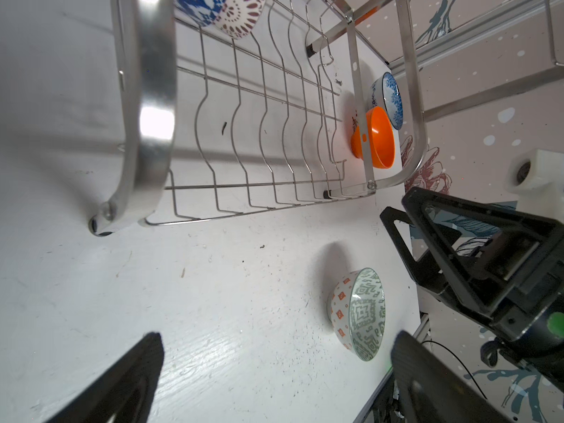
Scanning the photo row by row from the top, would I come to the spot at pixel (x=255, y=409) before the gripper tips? No.
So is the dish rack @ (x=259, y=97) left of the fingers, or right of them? My answer: left.
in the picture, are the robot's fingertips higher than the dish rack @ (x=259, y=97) No.
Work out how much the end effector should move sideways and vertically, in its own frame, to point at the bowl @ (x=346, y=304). It's 9.6 cm to the right and 16.2 cm down in the gripper's frame.
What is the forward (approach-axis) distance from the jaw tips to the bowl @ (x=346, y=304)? Something like 16.4 cm.
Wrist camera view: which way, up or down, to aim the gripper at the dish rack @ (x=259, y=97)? Nudge it up.
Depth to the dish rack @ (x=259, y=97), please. Maybe 29.9 cm.
